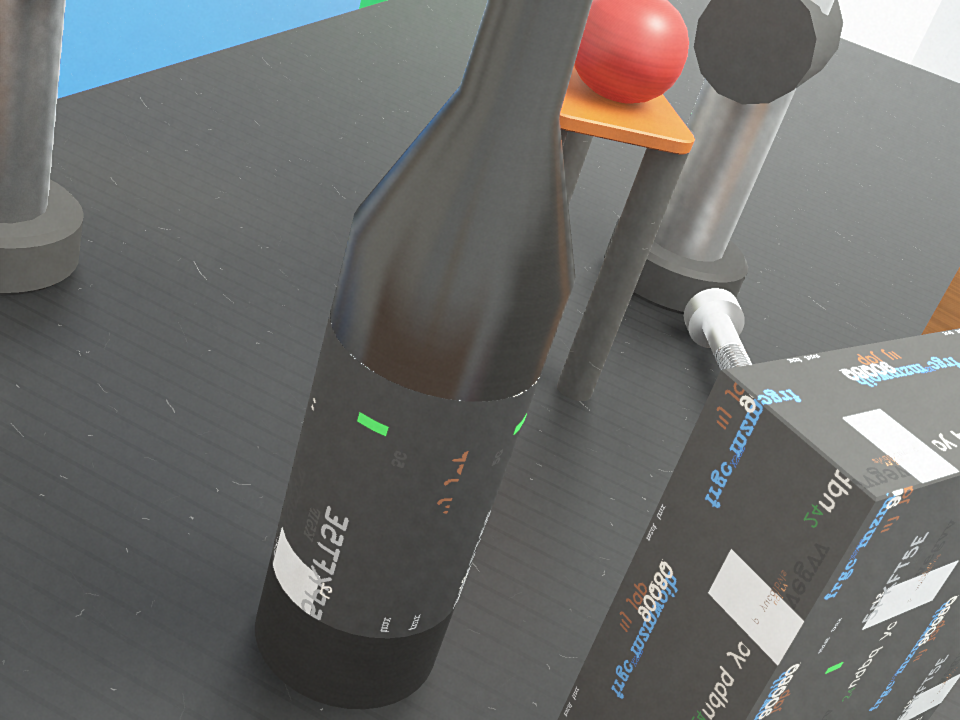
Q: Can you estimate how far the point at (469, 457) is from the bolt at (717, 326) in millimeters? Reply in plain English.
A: Best guess: 403 mm.
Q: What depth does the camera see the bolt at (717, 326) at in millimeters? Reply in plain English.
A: 749 mm.
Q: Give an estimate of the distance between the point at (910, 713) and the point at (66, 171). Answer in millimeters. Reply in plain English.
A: The distance is about 581 mm.
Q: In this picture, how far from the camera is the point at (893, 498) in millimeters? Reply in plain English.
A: I'd say 310 mm.
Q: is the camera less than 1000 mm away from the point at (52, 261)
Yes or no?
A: yes
